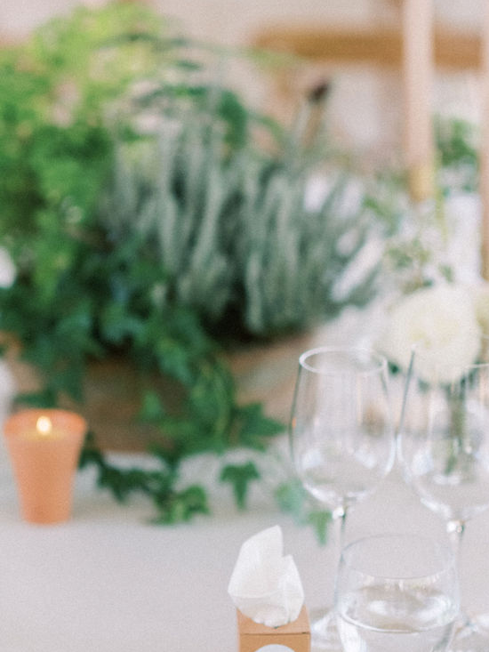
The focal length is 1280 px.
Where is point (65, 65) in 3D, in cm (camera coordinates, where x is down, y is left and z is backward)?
(-29, 20, -141)

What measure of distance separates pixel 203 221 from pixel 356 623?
0.51m

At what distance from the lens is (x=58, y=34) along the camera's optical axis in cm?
144

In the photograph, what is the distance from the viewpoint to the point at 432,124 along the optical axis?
69.3 inches

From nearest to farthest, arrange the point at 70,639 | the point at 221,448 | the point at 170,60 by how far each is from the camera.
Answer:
the point at 70,639 → the point at 221,448 → the point at 170,60

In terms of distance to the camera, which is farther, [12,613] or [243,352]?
[243,352]

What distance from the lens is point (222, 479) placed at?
1.21 m

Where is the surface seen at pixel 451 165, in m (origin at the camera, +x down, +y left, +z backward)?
(-0.22, -0.28, -1.75)

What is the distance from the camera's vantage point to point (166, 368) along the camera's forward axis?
1218 mm

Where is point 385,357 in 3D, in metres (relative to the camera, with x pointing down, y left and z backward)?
(0.03, -0.13, -1.16)

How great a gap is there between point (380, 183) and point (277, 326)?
243 mm

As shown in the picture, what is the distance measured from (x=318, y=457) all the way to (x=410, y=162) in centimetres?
40

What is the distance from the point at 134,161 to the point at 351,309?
1.08 feet

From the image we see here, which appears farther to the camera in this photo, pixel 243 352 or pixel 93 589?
pixel 243 352

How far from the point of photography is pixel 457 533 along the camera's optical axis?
3.47 ft

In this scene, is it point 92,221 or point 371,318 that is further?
point 371,318

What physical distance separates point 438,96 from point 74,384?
8.46 feet

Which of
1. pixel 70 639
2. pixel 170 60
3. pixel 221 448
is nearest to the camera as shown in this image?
pixel 70 639

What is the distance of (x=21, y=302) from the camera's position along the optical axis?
4.27 ft

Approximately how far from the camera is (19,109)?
1.33 m

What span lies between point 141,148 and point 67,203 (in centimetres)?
13

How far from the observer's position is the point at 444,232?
4.02ft

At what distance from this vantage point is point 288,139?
54.5 inches
